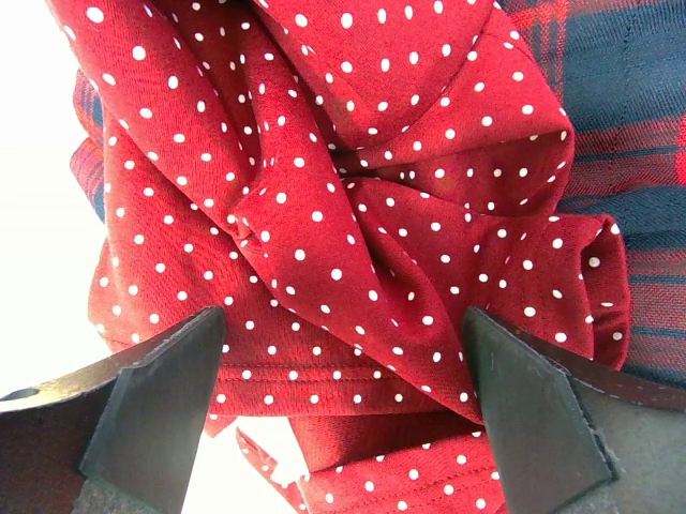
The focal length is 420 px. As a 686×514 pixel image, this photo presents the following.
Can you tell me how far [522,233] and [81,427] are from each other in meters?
0.129

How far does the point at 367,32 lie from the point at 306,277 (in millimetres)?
72

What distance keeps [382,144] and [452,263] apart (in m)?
0.047

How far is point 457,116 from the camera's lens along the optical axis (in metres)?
0.129

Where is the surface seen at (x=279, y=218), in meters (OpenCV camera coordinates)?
(-0.021, -0.013, 0.127)

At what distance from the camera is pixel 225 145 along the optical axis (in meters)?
0.129

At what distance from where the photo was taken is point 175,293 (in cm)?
14.0

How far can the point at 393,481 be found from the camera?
0.464 feet

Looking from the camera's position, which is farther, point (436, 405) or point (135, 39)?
point (436, 405)

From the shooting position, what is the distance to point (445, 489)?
0.460ft

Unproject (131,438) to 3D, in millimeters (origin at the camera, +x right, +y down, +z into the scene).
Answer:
(-44, 36, 85)

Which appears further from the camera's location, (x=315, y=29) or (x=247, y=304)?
(x=247, y=304)

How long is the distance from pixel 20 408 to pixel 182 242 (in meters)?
0.085

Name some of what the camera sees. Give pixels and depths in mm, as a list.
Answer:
- red white-dotted garment [354, 193]: 142 mm

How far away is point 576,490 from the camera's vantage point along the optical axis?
7.7cm

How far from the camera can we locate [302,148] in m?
0.130

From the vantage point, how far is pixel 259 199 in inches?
5.07

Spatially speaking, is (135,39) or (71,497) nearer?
(71,497)
